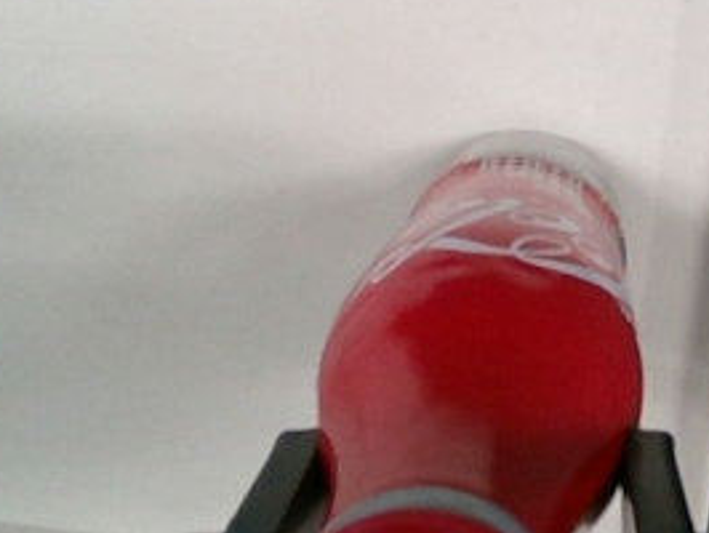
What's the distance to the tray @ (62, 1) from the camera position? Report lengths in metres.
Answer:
0.282 metres.
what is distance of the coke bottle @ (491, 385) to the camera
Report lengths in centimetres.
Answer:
13.8 centimetres.
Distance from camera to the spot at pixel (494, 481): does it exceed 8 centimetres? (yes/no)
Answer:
Yes.
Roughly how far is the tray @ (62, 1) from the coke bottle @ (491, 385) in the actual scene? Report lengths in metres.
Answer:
0.193 metres.
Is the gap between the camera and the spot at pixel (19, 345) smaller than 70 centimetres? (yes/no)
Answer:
Yes.
